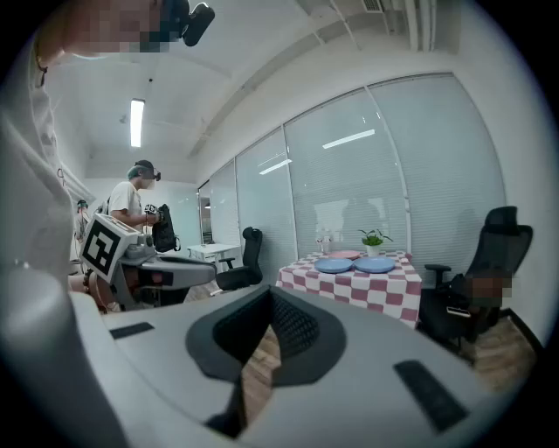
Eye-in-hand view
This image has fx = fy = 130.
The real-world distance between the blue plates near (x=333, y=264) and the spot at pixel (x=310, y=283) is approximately eighteen centimetres.
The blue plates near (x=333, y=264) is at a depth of seventy-six centimetres.
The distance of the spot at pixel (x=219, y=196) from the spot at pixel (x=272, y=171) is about one hundred forty-one centimetres.
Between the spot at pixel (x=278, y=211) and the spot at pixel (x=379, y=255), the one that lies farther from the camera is the spot at pixel (x=278, y=211).
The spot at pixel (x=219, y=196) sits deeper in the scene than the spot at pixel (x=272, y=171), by eighty-nine centimetres.
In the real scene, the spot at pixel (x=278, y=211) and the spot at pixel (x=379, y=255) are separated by one hundred fifteen centimetres, point to point.
